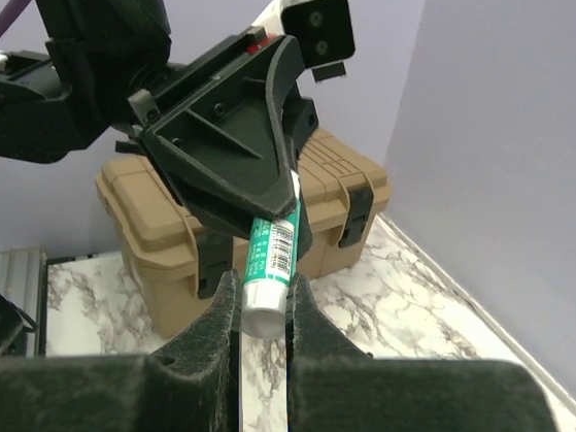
Question: For the spot at pixel (340,157) and the spot at pixel (42,35), how much farther from the camera is the first, in centimetres? Leave out the unit.
Answer: 14.1

Question: Give me the range from the camera to the spot at pixel (394,39). Use centimetres. Leave out the unit.
Answer: 81.0

Question: The spot at pixel (373,207) and the spot at pixel (454,244): which one is nearer to the camera?
Answer: spot at pixel (373,207)

